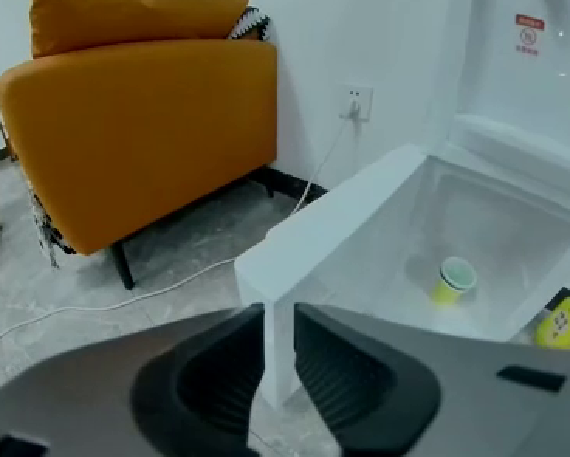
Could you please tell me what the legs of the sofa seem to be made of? Dark metal or painted wood
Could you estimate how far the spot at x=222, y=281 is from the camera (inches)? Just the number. 23.3
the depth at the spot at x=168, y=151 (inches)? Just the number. 18.1
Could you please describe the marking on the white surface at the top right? It is a small red and white label with a circular prohibition-style symbol and some writing.
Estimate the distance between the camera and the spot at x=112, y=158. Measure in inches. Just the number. 14.5
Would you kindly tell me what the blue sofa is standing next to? The sofa is actually orange rather than blue, and it stands next to a white wall.
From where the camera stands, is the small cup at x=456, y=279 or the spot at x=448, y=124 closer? spot at x=448, y=124
